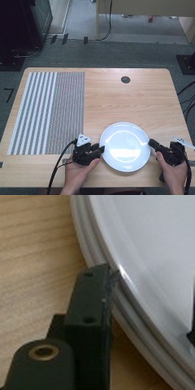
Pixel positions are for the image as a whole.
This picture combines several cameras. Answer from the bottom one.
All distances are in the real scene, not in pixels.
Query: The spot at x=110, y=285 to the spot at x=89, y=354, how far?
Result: around 0.024 meters
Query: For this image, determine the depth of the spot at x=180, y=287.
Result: around 0.114 meters
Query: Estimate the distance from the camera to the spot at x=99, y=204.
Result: around 0.104 meters
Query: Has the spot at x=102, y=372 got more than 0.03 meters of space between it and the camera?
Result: yes
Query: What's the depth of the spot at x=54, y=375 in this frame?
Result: around 0.065 meters
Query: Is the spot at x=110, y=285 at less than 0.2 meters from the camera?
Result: yes
